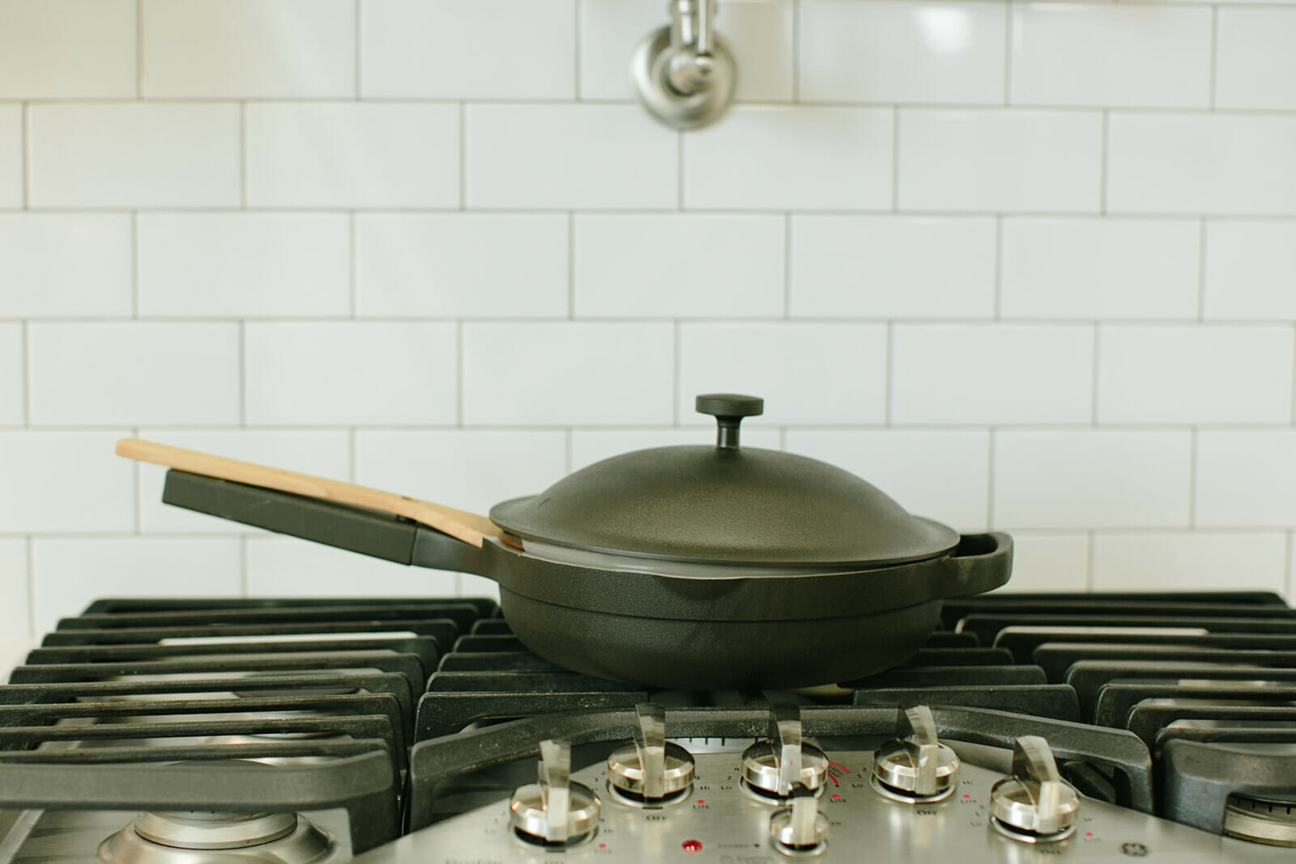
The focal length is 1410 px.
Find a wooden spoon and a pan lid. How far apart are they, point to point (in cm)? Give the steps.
Wooden spoon: pixel (311, 488), depth ≈ 80.8 cm
Pan lid: pixel (723, 507), depth ≈ 73.9 cm
Difference in the image plane ≈ 23.2 cm
Depth difference = 80.8 − 73.9 = 6.9 cm
Straight-line distance = √(difference in the image plane² + depth difference²) = √(23.2² + 6.9²) = 24.2 cm
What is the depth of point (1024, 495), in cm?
104.8
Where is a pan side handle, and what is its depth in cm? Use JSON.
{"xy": [323, 522], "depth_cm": 80.6}
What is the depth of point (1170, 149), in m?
1.03
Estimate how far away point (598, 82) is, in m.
1.01
